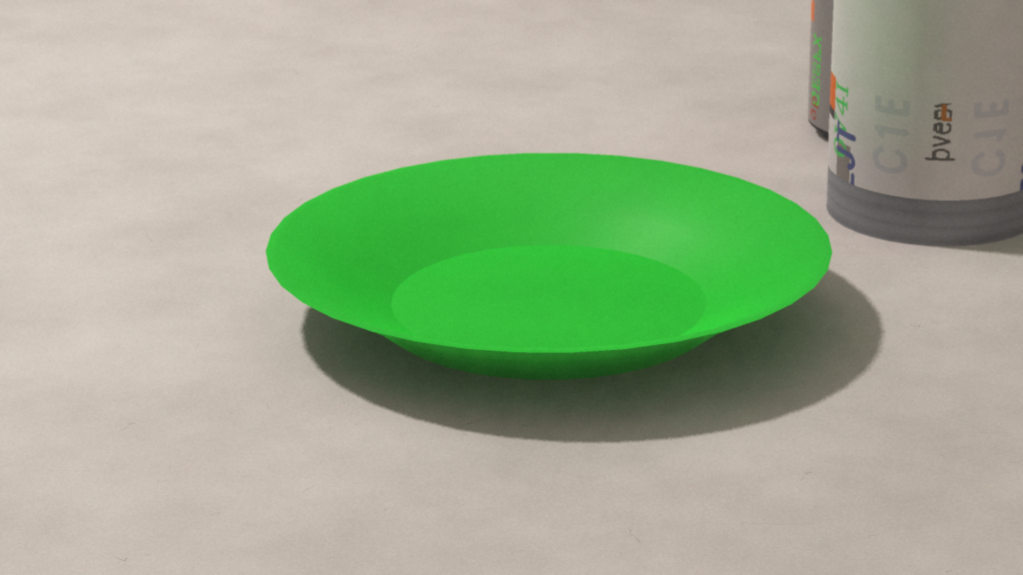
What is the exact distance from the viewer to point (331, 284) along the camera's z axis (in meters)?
0.787

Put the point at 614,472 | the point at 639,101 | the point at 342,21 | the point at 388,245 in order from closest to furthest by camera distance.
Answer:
the point at 614,472
the point at 388,245
the point at 639,101
the point at 342,21

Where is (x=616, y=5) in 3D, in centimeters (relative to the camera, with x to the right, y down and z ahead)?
(4.2, -11.2, 110.4)

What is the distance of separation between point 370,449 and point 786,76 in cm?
35.1

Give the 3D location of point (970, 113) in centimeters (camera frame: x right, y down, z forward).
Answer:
(13.8, -5.2, 83.4)

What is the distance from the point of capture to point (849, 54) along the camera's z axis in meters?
0.846

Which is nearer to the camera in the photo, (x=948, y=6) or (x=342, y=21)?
(x=948, y=6)

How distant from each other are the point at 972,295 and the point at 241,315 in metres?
0.213

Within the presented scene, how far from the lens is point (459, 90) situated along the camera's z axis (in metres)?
1.001

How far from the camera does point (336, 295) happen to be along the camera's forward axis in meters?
0.780

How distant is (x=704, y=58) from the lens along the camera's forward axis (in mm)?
1036

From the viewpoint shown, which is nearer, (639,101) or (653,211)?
(653,211)

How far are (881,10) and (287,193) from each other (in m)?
0.203

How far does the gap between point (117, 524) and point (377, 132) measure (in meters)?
0.307

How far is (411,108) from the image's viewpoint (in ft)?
3.221

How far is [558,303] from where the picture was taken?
31.36 inches

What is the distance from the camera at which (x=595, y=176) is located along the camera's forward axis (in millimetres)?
858

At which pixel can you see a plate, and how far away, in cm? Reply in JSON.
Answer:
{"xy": [548, 259], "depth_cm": 82.9}
